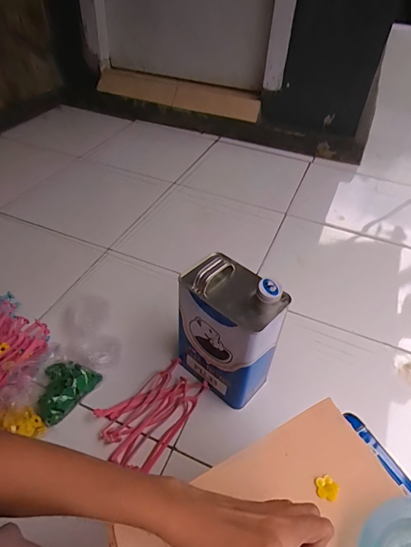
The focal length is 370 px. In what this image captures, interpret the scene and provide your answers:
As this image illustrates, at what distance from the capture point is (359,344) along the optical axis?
841mm

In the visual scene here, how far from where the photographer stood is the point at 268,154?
4.436 feet

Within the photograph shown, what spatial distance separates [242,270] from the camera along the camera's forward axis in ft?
2.07

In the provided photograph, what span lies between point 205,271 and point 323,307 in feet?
1.93

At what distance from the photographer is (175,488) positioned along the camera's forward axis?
29.9 cm

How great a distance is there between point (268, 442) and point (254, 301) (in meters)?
0.23

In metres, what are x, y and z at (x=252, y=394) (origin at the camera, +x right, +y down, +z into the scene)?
(0.087, 0.226, 0.686)

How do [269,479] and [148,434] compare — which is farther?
[148,434]

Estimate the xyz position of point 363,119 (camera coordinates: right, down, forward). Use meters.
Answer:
(0.569, -0.557, 1.327)

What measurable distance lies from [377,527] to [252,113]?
4.436 ft

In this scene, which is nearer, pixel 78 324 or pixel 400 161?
pixel 78 324

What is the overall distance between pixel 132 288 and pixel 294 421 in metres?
0.55

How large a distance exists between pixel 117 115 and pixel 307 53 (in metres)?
0.73

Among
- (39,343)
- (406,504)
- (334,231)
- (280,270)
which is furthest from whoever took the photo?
(334,231)

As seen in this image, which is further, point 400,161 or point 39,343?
point 400,161

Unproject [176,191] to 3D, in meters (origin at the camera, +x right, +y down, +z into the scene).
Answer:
(-0.097, -0.270, 1.220)

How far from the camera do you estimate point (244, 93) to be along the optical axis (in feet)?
4.69

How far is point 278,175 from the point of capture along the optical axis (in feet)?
4.39

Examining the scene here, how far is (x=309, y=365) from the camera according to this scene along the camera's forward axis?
34.49 inches

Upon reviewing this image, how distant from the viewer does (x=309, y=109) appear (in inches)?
54.03

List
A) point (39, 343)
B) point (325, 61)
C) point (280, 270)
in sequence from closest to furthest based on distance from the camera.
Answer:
point (39, 343) < point (280, 270) < point (325, 61)

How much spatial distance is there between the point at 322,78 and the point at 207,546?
55.84 inches

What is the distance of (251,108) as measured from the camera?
1.41m
